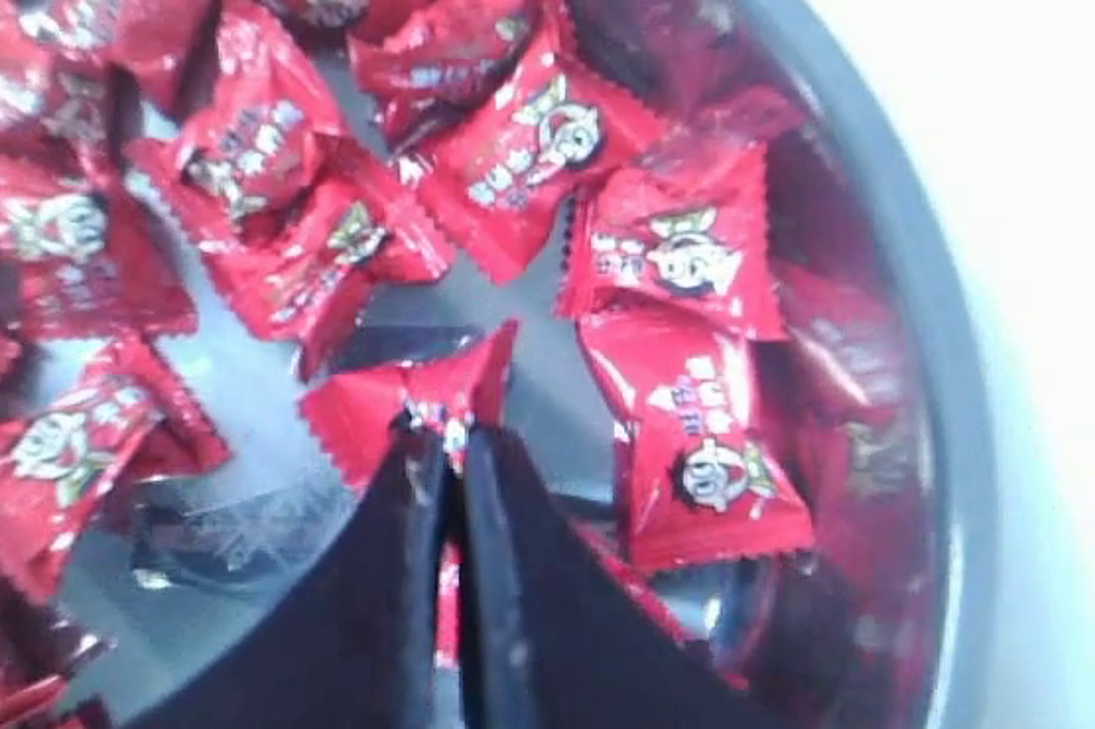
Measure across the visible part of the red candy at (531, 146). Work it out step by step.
True span ≈ 3.7 cm
Endpoints: (446, 231), (600, 79)
Apparent span = √((600 - 446)² + (231 - 79)²) = 216 px
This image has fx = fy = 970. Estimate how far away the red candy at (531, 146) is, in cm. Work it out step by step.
Depth = focal length × true span / apparent span = 970 × 3.7 / 216 = 16.6 cm
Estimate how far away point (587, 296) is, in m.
0.17
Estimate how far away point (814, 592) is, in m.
0.16
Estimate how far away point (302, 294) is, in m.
0.16
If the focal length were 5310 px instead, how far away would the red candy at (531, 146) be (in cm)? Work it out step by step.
Depth = focal length × true span / apparent span = 5310 × 3.7 / 216 = 91.0 cm
